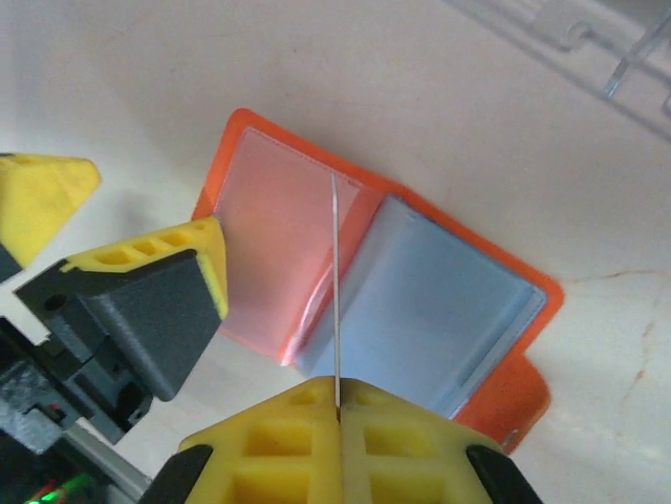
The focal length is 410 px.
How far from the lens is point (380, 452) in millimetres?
73

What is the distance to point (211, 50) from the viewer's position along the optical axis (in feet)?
0.681

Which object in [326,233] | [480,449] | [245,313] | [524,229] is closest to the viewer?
[480,449]

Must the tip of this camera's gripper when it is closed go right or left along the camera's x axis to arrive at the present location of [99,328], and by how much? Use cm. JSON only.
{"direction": "left", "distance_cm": 7.1}

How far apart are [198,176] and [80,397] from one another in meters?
0.133

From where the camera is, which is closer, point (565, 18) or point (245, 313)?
point (565, 18)

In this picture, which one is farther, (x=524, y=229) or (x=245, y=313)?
(x=245, y=313)

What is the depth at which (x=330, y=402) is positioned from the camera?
0.079 m

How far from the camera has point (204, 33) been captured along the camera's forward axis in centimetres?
20.8

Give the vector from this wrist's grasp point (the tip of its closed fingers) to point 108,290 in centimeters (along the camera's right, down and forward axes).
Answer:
(-6.5, -2.3, 2.2)

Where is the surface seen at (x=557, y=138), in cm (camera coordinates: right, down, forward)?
(7.5, -3.8, 13.7)

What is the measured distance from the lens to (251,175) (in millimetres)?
173

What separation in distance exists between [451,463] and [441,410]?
0.117m

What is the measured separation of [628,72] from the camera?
0.125 meters

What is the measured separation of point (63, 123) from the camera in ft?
0.939

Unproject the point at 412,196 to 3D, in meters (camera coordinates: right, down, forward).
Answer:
(0.032, -0.022, 0.165)

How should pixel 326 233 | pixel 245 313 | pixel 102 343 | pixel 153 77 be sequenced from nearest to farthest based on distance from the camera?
pixel 102 343 → pixel 326 233 → pixel 245 313 → pixel 153 77

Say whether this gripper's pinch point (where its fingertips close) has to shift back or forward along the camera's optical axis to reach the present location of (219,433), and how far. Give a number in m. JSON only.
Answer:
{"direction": "back", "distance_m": 0.026}

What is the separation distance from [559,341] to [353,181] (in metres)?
0.097

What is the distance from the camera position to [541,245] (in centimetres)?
14.5

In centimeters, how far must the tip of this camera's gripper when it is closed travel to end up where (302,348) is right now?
10.5

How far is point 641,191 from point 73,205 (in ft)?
0.826

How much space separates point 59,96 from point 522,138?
300 mm

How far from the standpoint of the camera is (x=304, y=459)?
61mm

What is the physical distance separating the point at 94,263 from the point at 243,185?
6.9 centimetres

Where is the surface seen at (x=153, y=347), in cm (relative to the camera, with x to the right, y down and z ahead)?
(-5.9, 3.1, 13.4)
